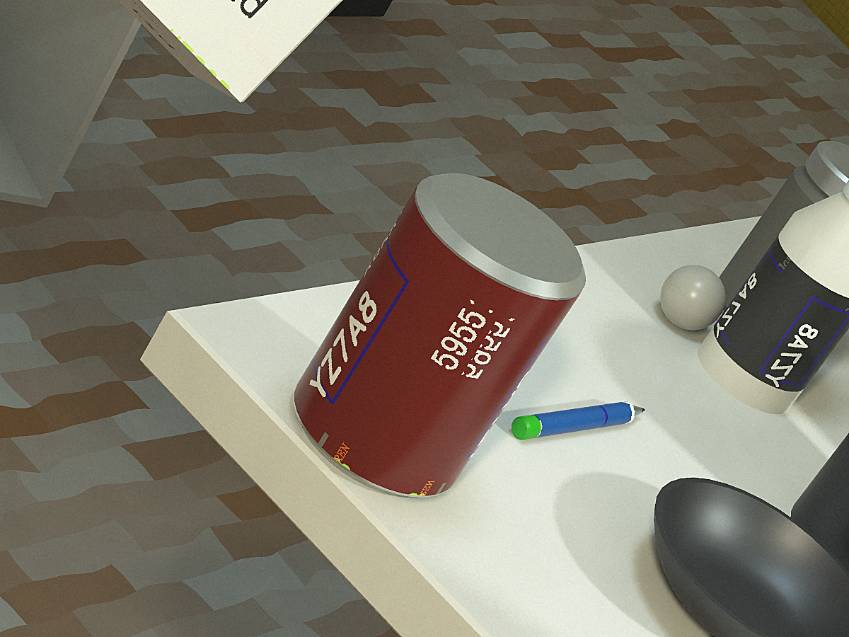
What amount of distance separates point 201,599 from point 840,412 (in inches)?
35.33

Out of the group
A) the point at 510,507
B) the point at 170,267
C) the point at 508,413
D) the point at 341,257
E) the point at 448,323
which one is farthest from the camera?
the point at 341,257

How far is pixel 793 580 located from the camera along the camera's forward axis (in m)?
0.940

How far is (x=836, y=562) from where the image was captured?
3.078ft

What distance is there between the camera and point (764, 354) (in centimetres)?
107.3

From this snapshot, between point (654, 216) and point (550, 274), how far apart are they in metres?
2.348

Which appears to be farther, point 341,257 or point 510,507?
point 341,257

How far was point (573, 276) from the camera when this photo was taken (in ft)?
2.709

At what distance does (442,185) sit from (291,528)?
4.150 ft

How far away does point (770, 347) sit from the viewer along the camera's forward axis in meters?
1.071

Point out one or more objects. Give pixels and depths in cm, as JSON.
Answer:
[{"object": "pen", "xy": [574, 420], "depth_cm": 96.1}, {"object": "ball", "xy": [692, 297], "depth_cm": 109.8}]

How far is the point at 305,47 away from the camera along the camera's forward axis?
9.835ft

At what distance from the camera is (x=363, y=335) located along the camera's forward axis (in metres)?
0.832

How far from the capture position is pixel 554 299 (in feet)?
2.667

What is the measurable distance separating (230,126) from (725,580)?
1.829 meters

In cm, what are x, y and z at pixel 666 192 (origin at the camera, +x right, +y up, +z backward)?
(35.6, 18.5, -323.9)

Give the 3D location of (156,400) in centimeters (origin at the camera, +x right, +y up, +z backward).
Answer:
(-25.9, -7.9, -212.3)

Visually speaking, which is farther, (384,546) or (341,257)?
(341,257)
